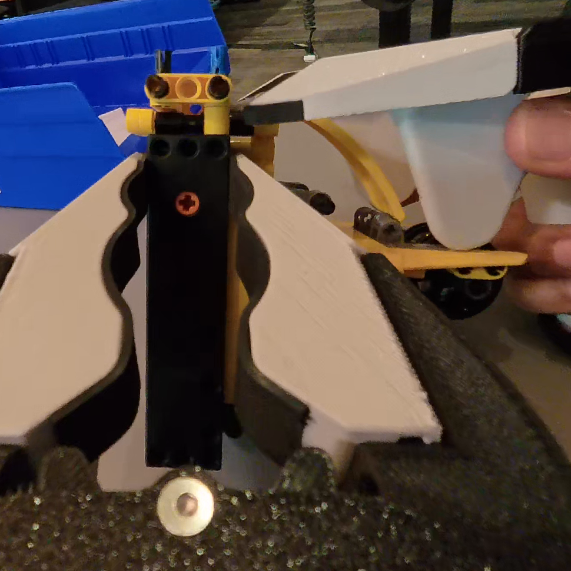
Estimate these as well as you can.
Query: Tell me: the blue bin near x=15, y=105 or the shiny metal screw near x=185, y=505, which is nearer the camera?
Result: the shiny metal screw
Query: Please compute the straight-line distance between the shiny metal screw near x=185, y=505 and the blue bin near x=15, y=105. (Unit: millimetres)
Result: 278 mm
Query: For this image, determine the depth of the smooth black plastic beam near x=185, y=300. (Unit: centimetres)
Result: 13.5 cm
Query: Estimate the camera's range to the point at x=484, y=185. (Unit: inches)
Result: 5.7 in
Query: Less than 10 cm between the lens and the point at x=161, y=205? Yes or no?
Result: no
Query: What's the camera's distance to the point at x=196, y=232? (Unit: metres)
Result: 0.131 m
